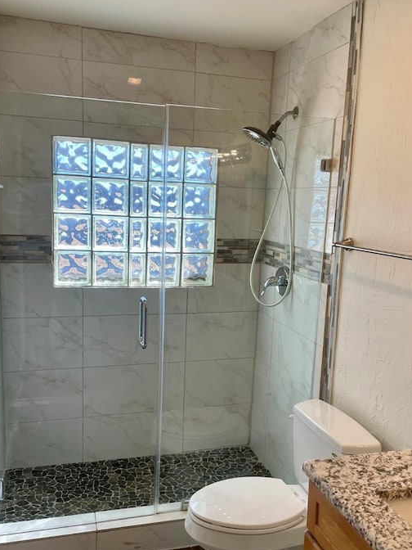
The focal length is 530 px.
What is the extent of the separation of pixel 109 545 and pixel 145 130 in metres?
1.97

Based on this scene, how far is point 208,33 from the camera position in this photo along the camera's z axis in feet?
8.87

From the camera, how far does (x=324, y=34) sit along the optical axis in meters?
2.43

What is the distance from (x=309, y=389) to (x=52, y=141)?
68.3 inches

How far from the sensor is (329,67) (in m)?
2.40

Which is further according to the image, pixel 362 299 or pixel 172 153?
pixel 172 153

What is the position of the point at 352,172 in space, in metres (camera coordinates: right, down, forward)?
(0.60, -0.42, 2.19)

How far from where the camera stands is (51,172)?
8.80ft

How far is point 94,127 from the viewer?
2722mm

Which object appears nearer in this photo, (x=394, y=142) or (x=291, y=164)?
(x=394, y=142)

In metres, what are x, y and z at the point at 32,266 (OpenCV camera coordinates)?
(-0.88, -0.04, 2.71)

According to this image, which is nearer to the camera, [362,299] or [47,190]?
[362,299]

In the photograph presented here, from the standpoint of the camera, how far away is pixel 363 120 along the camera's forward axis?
2.12 m

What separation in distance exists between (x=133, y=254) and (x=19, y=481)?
1.31 metres

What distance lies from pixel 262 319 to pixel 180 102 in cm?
123

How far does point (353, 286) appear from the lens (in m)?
2.16

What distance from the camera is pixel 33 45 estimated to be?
2.65 meters

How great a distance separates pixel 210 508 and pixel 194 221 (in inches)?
53.4

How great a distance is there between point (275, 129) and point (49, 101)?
1.11 m

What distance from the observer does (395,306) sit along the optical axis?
1.89m

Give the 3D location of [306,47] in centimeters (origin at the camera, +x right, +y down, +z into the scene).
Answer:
(48, -109, 262)
